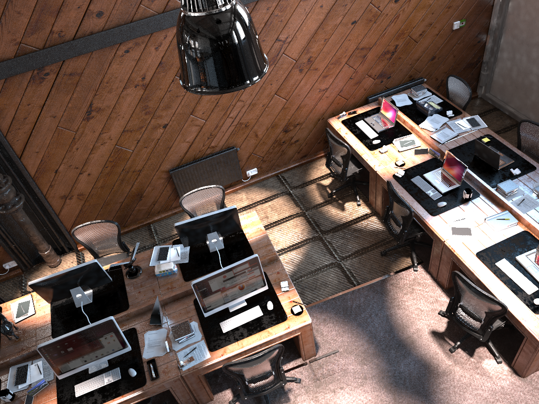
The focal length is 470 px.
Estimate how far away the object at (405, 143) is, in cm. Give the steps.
Edges: (395, 146), (419, 139)
Physical size ≈ 33.6 cm
Size in pixels = √((419 - 395)² + (146 - 139)²) = 25 px
Distance = focal length × physical size / size in pixels = 470 × 33.6 / 25 = 631.7 cm
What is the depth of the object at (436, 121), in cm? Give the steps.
Edges: (420, 127), (448, 119)
Physical size ≈ 41.3 cm
Size in pixels = √((448 - 420)² + (127 - 119)²) = 29 px
Distance = focal length × physical size / size in pixels = 470 × 41.3 / 29 = 669.3 cm
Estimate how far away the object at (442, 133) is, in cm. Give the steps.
Edges: (430, 136), (457, 134)
Physical size ≈ 37.4 cm
Size in pixels = √((457 - 430)² + (136 - 134)²) = 27 px
Distance = focal length × physical size / size in pixels = 470 × 37.4 / 27 = 651.0 cm
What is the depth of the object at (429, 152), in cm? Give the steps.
Edges: (414, 150), (440, 154)
Physical size ≈ 34.5 cm
Size in pixels = √((440 - 414)² + (154 - 150)²) = 26 px
Distance = focal length × physical size / size in pixels = 470 × 34.5 / 26 = 623.7 cm
